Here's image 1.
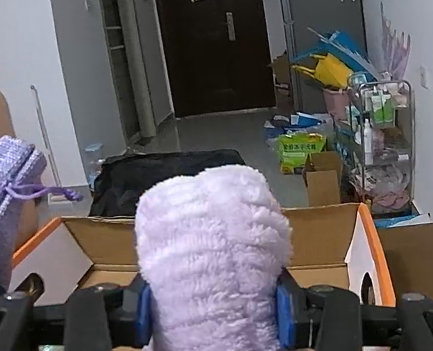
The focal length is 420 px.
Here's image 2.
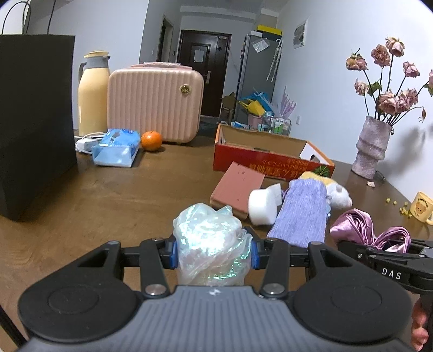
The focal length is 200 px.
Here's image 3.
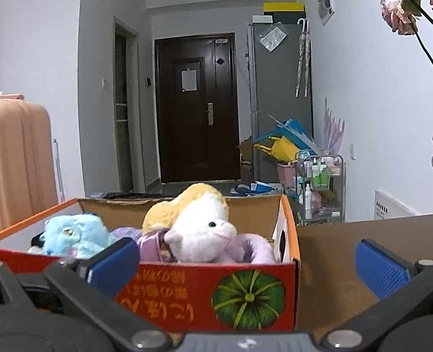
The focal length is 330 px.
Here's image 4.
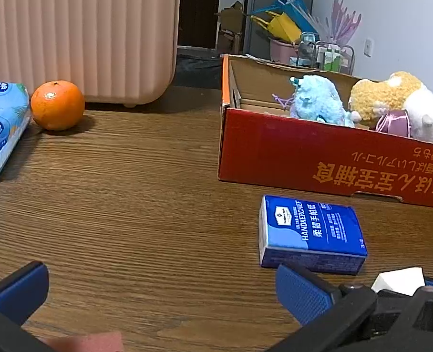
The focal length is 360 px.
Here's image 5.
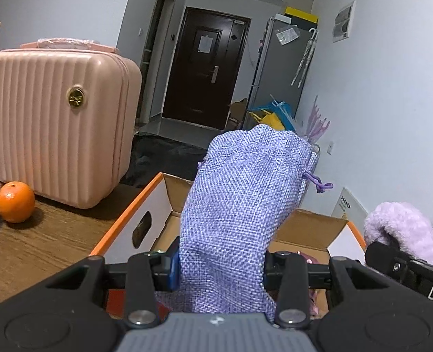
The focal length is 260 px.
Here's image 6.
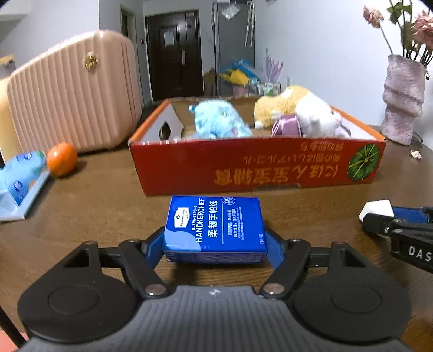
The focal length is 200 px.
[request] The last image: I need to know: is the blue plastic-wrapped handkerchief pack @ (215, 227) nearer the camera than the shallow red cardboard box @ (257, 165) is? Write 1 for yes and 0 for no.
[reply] 1
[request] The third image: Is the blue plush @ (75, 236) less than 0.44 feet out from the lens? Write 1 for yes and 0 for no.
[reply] 0
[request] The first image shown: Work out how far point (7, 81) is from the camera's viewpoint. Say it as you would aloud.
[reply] nine feet
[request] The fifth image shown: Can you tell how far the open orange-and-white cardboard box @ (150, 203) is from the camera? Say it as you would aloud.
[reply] one foot
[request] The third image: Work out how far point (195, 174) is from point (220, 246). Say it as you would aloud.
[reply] fifteen feet
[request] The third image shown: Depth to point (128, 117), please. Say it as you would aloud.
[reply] thirteen feet
